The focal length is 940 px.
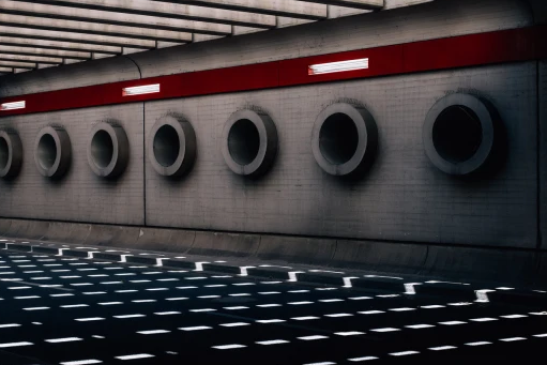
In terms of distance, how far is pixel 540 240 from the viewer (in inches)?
504

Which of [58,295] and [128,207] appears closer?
[58,295]

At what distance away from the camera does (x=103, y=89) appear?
2158 cm

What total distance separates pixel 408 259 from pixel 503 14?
4006 millimetres

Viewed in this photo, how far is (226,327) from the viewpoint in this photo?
9.76m

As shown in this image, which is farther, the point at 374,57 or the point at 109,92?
the point at 109,92

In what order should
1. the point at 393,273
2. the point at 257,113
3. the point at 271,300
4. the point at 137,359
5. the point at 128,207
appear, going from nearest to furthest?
the point at 137,359
the point at 271,300
the point at 393,273
the point at 257,113
the point at 128,207

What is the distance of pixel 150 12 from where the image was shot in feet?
48.7

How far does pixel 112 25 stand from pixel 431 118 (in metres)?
5.87

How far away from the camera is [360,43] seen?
50.8ft

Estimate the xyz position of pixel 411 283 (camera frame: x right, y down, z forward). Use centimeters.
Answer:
(190, 139, 1298)

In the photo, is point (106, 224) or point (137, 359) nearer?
point (137, 359)

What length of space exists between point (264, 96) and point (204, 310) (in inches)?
280

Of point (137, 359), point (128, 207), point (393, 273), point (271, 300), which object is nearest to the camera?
point (137, 359)

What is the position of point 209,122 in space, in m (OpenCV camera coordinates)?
(-1.28, -1.20, 18.90)

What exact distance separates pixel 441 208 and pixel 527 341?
5.69 metres

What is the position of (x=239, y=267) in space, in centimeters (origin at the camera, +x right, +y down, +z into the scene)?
(-57, 141, 1583)

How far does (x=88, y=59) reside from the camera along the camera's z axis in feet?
68.9

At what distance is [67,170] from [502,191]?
1275 cm

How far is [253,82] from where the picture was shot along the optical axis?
17609 mm

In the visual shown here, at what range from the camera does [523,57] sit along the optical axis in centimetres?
1289

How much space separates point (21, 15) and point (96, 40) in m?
2.75

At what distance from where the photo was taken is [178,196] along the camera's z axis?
19589mm
